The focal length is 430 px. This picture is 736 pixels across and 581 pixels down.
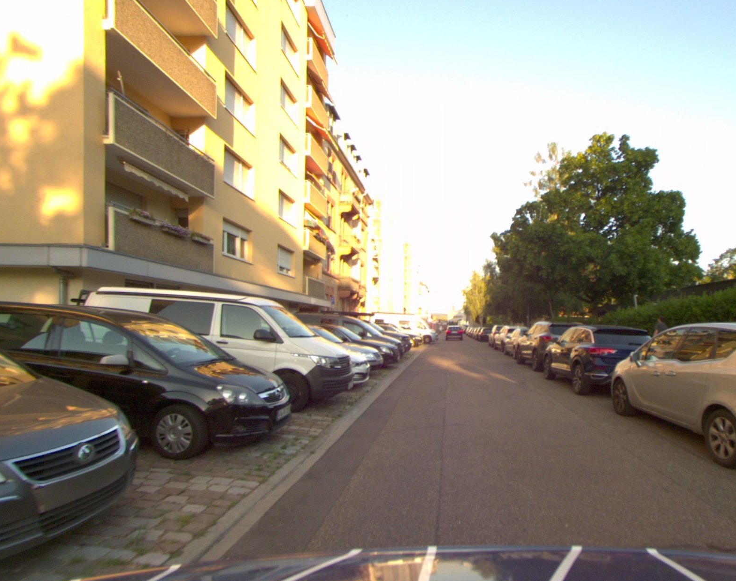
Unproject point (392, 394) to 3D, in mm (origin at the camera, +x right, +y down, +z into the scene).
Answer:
(643, 2545, 10249)

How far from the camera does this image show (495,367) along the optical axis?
610 inches

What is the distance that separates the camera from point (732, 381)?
12.9ft

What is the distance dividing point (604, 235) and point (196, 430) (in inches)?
1031

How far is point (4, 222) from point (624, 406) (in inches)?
547

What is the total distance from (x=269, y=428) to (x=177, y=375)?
4.07 feet

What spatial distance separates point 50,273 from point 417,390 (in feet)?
28.1

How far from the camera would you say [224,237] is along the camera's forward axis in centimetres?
1787

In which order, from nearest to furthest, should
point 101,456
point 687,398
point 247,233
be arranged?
point 101,456, point 687,398, point 247,233

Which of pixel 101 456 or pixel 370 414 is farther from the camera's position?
pixel 370 414

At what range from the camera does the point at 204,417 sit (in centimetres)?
486

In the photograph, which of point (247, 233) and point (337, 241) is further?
point (337, 241)

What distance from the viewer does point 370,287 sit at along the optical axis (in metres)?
45.9

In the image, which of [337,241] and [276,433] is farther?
[337,241]

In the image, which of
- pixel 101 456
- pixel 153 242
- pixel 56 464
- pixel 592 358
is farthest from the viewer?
pixel 153 242

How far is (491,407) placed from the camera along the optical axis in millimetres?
8112

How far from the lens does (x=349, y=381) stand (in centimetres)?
809

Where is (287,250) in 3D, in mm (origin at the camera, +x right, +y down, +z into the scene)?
(-4060, -2026, 23869)

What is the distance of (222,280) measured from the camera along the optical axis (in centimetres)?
1587

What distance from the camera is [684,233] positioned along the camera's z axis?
2430cm

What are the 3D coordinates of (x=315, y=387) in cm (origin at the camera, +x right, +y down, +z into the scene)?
(-84, 165, 734)

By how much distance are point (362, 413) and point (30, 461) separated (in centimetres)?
583

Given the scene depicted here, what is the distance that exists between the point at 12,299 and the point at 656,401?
1374 centimetres
